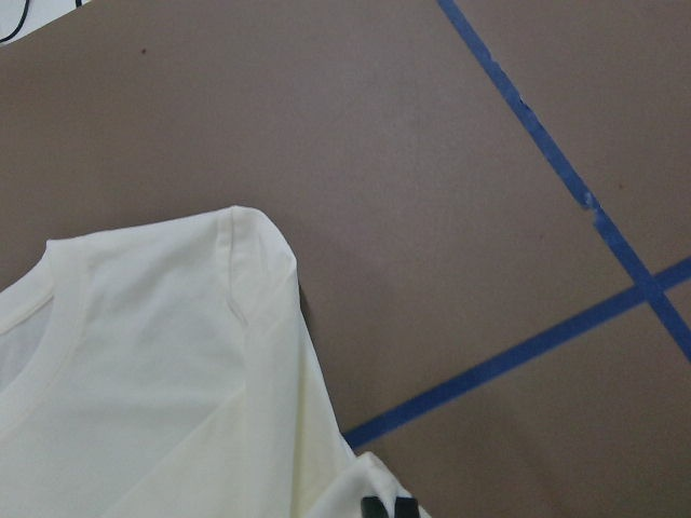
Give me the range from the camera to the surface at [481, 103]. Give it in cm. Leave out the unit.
32.7
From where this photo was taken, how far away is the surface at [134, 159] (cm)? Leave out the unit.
36.0
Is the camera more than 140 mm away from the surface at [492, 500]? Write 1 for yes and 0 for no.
1
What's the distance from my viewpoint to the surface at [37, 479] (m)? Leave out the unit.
0.296
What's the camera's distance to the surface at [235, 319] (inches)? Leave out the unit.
12.2
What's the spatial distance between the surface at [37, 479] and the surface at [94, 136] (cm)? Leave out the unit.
23.6
